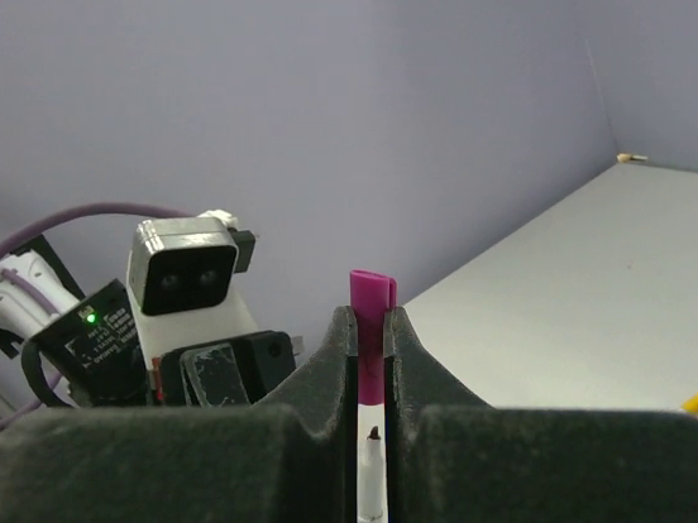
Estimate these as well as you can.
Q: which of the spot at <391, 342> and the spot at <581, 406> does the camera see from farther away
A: The spot at <581, 406> is more distant.
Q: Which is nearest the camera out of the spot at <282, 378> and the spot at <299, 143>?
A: That's the spot at <282, 378>.
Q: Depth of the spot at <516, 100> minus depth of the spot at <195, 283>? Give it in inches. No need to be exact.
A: The spot at <516, 100> is farther by 22 inches.
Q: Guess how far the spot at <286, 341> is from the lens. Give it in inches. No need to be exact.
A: Approximately 10 inches.
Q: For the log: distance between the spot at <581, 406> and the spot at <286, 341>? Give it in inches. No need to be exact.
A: Straight line: 14 inches.
